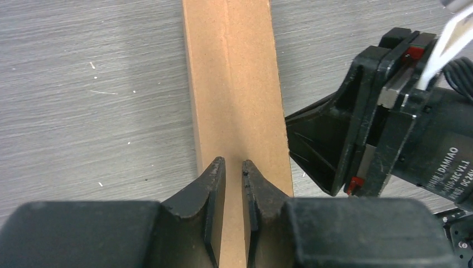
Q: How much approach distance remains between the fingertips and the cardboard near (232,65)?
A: 2.2 in
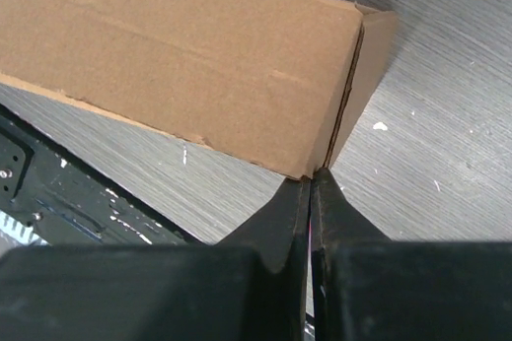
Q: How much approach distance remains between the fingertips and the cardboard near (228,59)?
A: 0.8 in
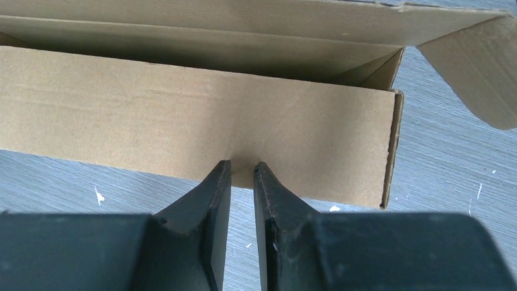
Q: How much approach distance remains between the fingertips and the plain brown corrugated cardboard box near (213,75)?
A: 1.5 in
